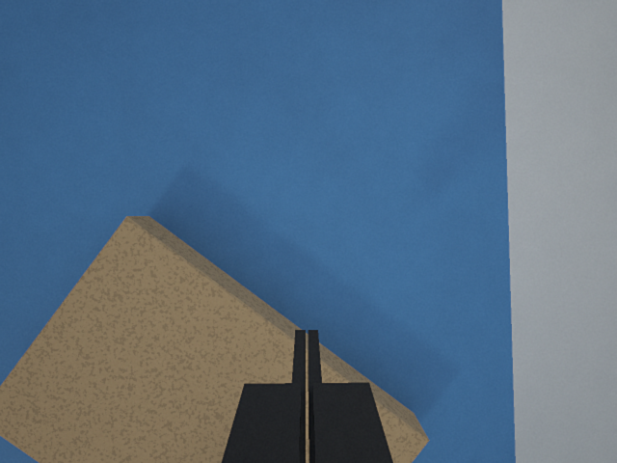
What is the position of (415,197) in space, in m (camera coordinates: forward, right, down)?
(0.158, 0.054, -0.017)

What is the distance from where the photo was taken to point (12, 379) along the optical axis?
137mm

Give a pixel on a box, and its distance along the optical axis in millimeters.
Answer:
(160, 362), 138 millimeters

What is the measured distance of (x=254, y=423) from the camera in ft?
0.204

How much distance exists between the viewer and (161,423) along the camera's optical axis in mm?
139

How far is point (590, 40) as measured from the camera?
3.083 ft

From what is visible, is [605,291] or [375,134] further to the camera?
[605,291]

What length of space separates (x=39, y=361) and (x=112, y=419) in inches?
1.60

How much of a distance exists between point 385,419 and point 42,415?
15.1 cm

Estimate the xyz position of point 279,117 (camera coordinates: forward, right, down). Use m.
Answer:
(0.155, -0.015, -0.057)

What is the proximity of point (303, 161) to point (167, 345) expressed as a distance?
105mm

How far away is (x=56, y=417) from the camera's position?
138 mm

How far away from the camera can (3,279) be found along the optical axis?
15.6cm

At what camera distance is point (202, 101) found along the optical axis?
0.506 ft

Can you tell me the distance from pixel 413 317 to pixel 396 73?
0.123 metres

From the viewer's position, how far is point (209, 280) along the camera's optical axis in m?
0.136

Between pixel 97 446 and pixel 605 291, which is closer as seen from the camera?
pixel 97 446
